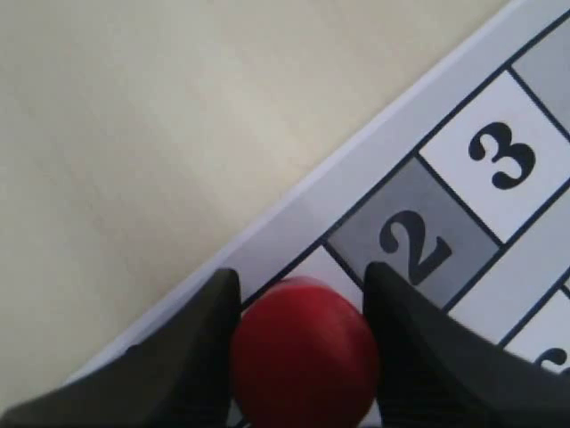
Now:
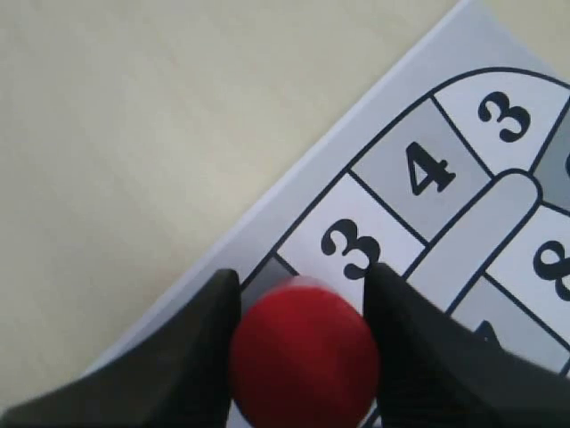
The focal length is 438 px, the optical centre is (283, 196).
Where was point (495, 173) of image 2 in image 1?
out of view
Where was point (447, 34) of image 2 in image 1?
out of view
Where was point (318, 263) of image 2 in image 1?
[462, 168]
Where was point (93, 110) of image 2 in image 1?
out of view
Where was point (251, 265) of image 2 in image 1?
[388, 163]
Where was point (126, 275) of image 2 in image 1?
[254, 160]
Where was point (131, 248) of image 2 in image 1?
[261, 132]
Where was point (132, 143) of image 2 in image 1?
[265, 17]
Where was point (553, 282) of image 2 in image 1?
out of view
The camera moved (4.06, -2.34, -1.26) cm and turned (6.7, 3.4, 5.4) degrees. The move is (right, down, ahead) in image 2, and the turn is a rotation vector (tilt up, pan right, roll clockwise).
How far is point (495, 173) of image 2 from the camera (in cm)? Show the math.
Match in image 1: out of view, so can't triangulate
Depth by eye ~ 18.9 cm
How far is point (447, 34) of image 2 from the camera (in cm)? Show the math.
Match in image 1: out of view, so can't triangulate
Depth by eye ~ 20.5 cm
